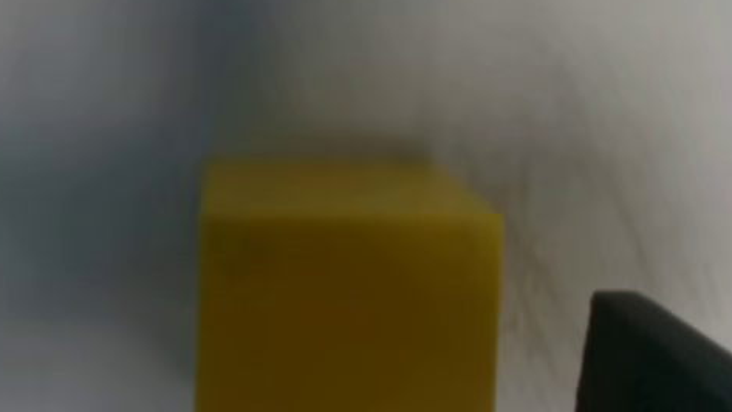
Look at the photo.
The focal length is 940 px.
Q1. what in-plane offset gets the end effector aligned with the matte yellow cube in the wrist cam view
Tell me briefly.
A1. Approximately 0.9 centimeters to the right and 0.7 centimeters up.

Q2. What's the camera depth reading for the matte yellow cube? Tell me briefly.
A2. Its depth is about 12.2 centimeters.

